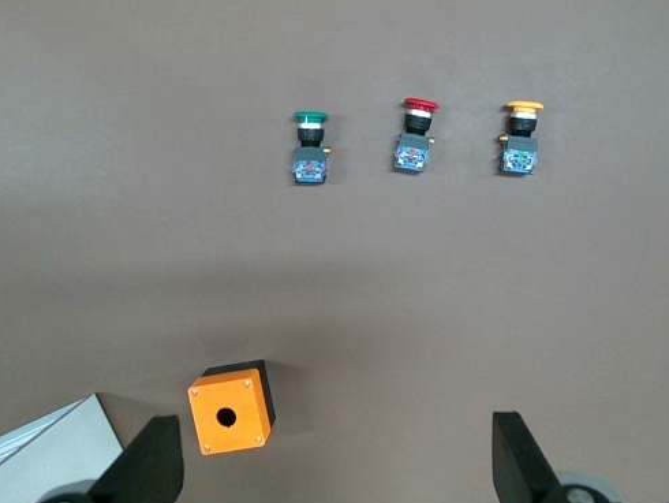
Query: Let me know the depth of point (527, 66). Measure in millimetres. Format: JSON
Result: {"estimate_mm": 572}
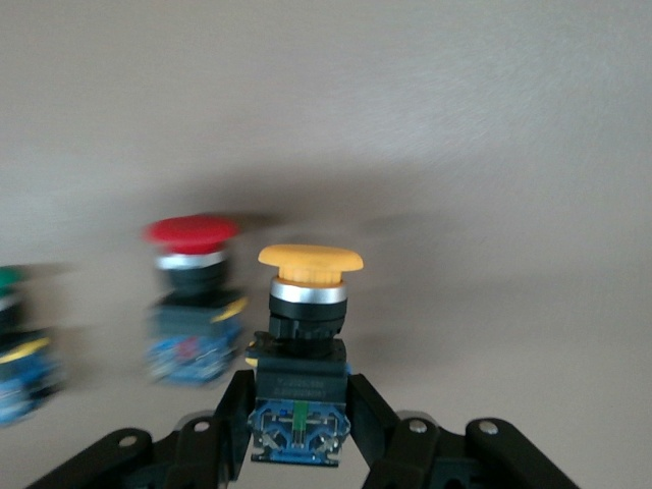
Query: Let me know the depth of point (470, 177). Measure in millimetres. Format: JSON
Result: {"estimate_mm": 192}
